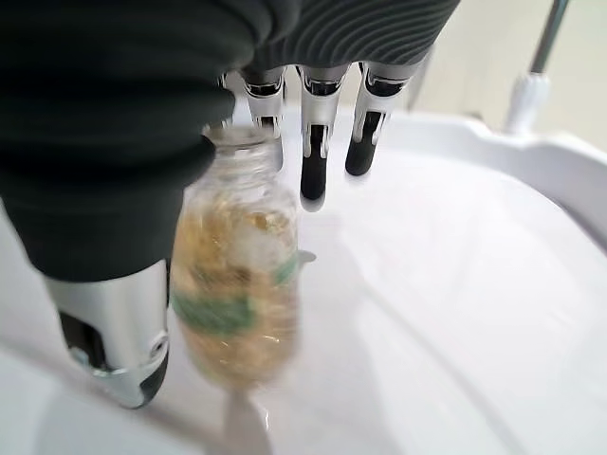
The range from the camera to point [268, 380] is 0.119 m.
